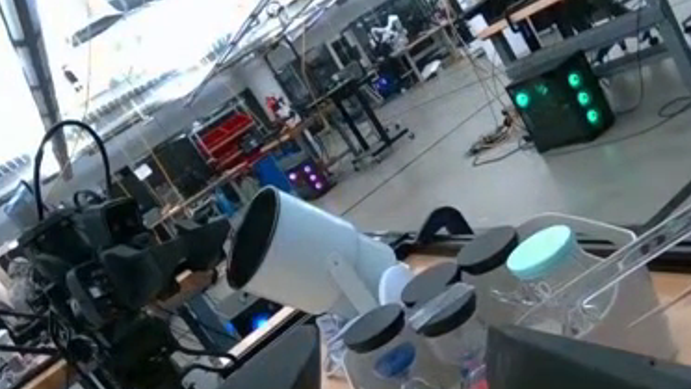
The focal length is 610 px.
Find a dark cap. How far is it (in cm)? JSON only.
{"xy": [487, 252], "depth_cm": 41.0}
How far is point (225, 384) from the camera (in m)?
0.081
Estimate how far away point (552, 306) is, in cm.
36.7
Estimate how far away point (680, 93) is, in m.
3.369
